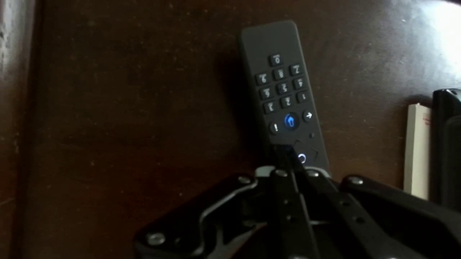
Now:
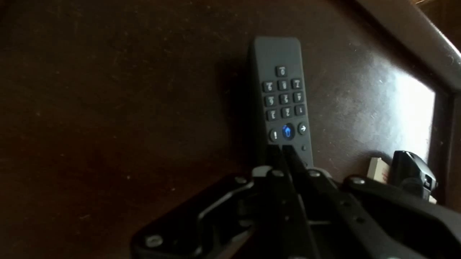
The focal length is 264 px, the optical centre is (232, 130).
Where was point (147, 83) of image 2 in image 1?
[170, 106]
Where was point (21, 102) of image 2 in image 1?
[75, 159]
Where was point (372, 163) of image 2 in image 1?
[410, 111]
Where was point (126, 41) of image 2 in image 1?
[141, 74]
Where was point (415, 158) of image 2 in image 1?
[457, 94]
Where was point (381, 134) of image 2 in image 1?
[415, 77]
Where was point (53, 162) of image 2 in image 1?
[116, 200]
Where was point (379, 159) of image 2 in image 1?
[417, 105]
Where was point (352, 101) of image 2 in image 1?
[375, 54]
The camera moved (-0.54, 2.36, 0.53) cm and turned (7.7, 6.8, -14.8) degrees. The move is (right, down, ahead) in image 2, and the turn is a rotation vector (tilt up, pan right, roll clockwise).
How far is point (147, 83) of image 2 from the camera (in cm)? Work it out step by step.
Same point in image 1: (170, 106)
Lens distortion: small
Corrected for the turn = (170, 106) rotated by (-7.7, -6.8, 14.8) degrees = (141, 121)
Disparity in y = 121 - 83 = 38 px
Pixels from centre = 121 - 130 = -9 px
Depth = (focal length * move down - pixels from centre * move ahead) / disparity = (264 * 2.36 - (-9) * 0.53) / 38 = (623.04 - (-4.77)) / 38 = 627.81 / 38 = 16.5 cm
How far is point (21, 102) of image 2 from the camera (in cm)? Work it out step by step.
Same point in image 1: (75, 159)
Lens distortion: small
Corrected for the turn = (75, 159) rotated by (-7.7, -6.8, 14.8) degrees = (19, 149)
Disparity in y = 149 - 102 = 47 px
Pixels from centre = 149 - 130 = 19 px
Depth = (focal length * move down - pixels from centre * move ahead) / disparity = (264 * 2.36 - 19 * 0.53) / 47 = (623.04 - 10.07) / 47 = 612.97 / 47 = 13.0 cm
